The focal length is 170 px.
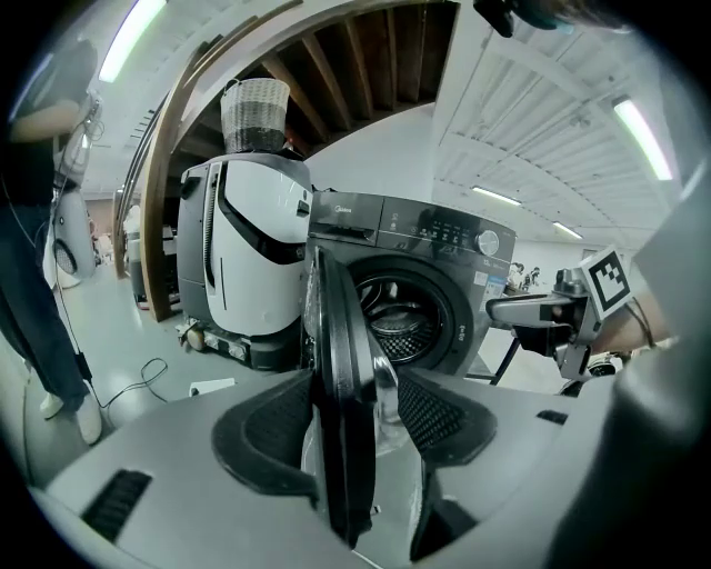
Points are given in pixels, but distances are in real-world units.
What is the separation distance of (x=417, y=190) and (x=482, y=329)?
173.6 cm

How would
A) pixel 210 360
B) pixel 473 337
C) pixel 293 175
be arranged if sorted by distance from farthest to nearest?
pixel 210 360 → pixel 293 175 → pixel 473 337

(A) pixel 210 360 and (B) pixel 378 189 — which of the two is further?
(B) pixel 378 189

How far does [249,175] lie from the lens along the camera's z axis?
1.751ft

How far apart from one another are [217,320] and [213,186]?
61.3 cm

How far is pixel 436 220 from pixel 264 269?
0.65m

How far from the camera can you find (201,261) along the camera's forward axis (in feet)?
1.98

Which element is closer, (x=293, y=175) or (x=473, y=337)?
(x=473, y=337)

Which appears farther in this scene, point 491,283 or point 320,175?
point 320,175

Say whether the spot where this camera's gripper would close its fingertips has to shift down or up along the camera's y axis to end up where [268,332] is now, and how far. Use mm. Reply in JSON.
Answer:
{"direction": "down", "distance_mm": 166}

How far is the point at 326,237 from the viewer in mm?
454

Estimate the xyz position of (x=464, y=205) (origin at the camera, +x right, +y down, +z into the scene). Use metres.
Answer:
(2.947, -2.192, 3.774)

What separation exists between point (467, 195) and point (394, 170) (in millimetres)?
3508

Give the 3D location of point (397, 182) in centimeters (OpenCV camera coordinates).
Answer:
(45.7, -112.7, 162.3)

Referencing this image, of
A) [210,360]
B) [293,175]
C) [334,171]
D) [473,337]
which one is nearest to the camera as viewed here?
[473,337]

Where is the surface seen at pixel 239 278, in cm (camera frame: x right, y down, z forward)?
(-48.4, -3.5, 62.3)

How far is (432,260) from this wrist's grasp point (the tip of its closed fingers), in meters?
0.37

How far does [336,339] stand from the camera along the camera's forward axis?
10.5 centimetres

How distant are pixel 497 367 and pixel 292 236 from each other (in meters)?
1.68

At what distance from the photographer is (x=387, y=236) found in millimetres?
413

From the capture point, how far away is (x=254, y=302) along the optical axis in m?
0.67

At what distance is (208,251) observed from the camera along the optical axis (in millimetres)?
586

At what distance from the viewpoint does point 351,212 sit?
418 mm

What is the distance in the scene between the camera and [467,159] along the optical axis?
2.24 metres

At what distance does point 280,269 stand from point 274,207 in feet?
0.87

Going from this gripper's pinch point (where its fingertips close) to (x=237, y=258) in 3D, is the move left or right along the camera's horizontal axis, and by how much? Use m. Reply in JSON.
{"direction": "left", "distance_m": 0.491}

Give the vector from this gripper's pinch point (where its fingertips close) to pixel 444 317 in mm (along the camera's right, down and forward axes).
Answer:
(250, 35, 334)
